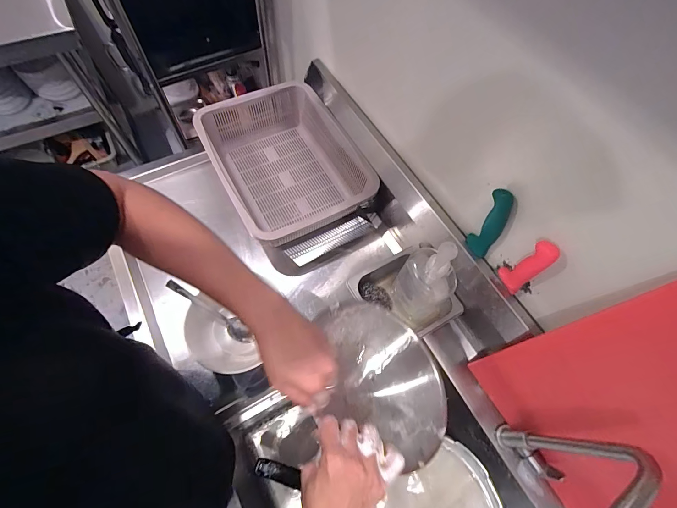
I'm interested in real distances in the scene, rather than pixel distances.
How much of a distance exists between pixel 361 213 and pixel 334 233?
0.08 m

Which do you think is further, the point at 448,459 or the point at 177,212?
the point at 448,459

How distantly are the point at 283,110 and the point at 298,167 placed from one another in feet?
0.50

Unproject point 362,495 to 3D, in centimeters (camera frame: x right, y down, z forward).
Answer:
(2.3, 23.1, 31.4)

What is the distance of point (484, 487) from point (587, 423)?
0.23 meters

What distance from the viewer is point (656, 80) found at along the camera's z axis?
2.014 feet

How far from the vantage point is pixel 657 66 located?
1.949ft

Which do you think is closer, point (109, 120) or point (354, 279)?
point (354, 279)

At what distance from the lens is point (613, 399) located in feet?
1.33

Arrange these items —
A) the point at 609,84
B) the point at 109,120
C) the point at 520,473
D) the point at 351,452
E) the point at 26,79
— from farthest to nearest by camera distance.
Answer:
the point at 109,120 > the point at 26,79 > the point at 609,84 > the point at 520,473 > the point at 351,452

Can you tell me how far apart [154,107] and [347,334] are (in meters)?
1.96

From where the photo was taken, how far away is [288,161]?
2.670ft

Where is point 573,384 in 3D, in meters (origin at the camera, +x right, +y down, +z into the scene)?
(0.319, 0.178, 0.446)

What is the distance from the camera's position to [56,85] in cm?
118.6

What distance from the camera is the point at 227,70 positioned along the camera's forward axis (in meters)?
1.19

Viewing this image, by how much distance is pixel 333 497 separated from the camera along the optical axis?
308mm

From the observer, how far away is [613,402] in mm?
407

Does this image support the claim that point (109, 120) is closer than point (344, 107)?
No

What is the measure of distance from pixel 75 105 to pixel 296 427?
4.696ft

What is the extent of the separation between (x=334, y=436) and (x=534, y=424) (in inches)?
14.84

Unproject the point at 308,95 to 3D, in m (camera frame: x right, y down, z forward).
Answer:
(-0.072, -0.382, 0.789)

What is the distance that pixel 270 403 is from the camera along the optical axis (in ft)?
1.91

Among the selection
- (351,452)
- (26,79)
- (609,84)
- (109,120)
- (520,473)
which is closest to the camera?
(351,452)
